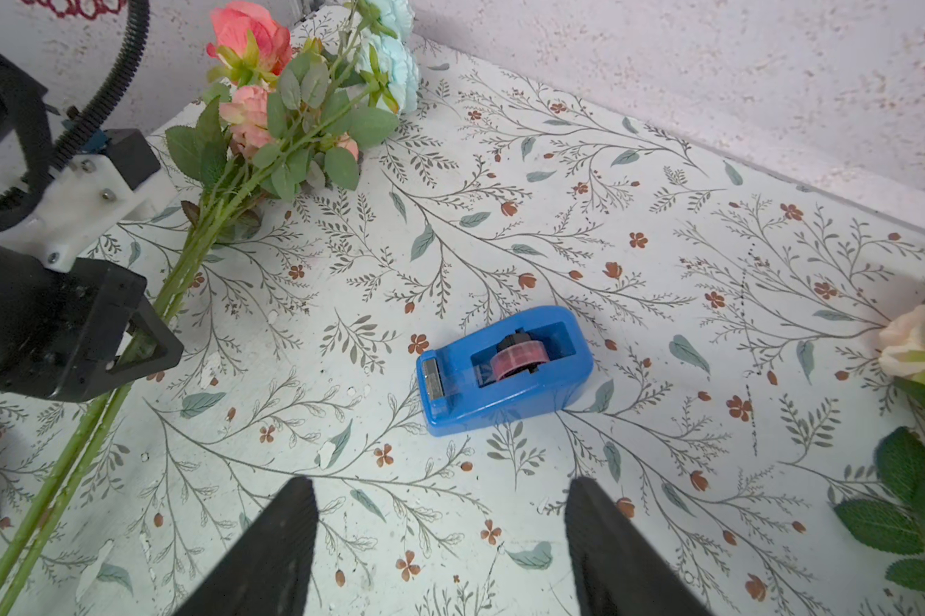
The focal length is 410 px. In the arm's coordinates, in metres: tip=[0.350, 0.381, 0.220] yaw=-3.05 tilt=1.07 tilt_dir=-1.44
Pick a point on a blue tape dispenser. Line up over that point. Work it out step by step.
Blue tape dispenser: pixel (517, 369)
Spot straight below the gripper: (466, 546)
Error right in the picture: about 0.037 m
Error up in the picture: about 0.091 m
Picture right, in the arm's axes = (cos(yaw), sin(yaw)) = (cos(-3.05), sin(-3.05)) = (-0.996, -0.091)
Picture up, in the arm's axes = (-sin(yaw), cos(yaw)) = (0.091, -0.996)
Move = error right * picture right + error up * picture up = 0.037 * (-0.996, -0.091) + 0.091 * (0.091, -0.996) = (-0.029, -0.094) m
New position = tip + move = (0.350, 0.381) + (-0.029, -0.094) = (0.321, 0.287) m
Distance to move = sqrt((-0.029)^2 + (-0.094)^2) = 0.098 m
Lined up before moving (within 0.02 m)? 0.098 >= 0.02, so no
